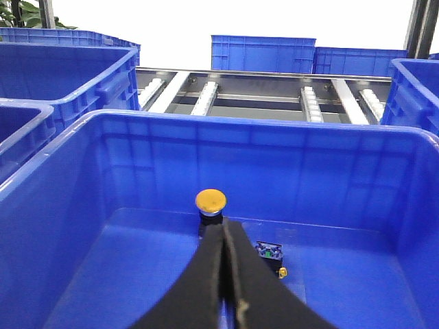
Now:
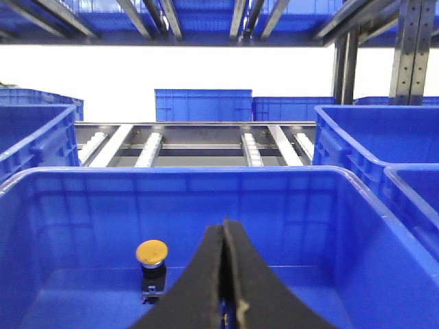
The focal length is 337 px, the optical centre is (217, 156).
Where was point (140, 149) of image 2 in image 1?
[196, 98]
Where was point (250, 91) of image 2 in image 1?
[314, 40]
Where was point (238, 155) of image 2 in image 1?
[295, 109]
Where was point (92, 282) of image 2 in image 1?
[152, 223]
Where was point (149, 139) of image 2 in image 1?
[204, 88]
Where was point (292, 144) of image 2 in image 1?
[357, 100]
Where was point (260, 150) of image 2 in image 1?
[320, 105]
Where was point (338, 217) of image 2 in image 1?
[412, 184]
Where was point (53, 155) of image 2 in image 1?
[115, 98]
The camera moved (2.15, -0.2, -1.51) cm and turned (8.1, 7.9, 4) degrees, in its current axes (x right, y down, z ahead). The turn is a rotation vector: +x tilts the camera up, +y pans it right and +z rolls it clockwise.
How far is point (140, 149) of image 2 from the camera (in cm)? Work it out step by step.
In image 1: (196, 98)
Lens distortion: small
Without the rotation = (196, 98) rotated by (-8.1, -7.9, -4) degrees = (147, 149)
Parallax in x = 147 - 140 = 7 px, too small to triangulate
Depth by eye ≈ 111.2 cm
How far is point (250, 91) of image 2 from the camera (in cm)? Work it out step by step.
In image 1: (314, 40)
Lens distortion: small
Without the rotation = (314, 40) rotated by (-8.1, -7.9, -4) degrees = (257, 89)
Parallax in x = 257 - 250 = 7 px, too small to triangulate
Depth by eye ≈ 149.4 cm
